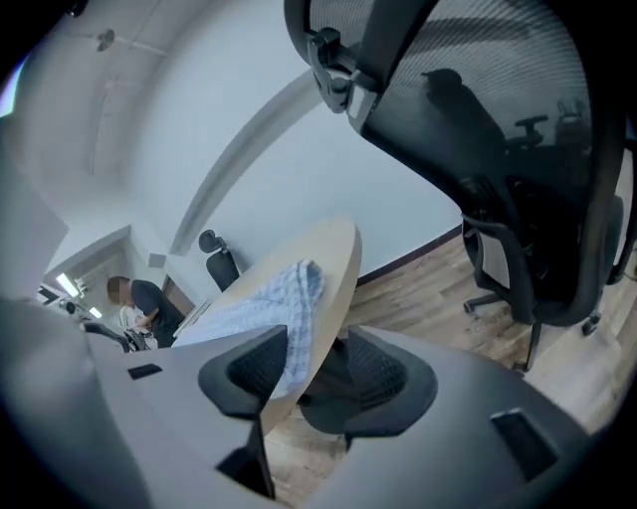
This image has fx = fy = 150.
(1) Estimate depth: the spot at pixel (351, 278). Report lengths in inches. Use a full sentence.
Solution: The camera is separated from the spot at pixel (351, 278) by 7.1 in.
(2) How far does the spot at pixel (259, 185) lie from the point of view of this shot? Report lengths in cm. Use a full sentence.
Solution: The distance from the camera to the spot at pixel (259, 185) is 103.8 cm.
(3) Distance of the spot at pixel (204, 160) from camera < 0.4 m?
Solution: no
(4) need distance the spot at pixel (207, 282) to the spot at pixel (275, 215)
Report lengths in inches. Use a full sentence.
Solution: As the crow flies, the spot at pixel (207, 282) to the spot at pixel (275, 215) is 54.8 in.
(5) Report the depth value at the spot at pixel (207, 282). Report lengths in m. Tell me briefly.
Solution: The depth of the spot at pixel (207, 282) is 1.678 m.
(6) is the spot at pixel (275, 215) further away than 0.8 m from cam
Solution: yes
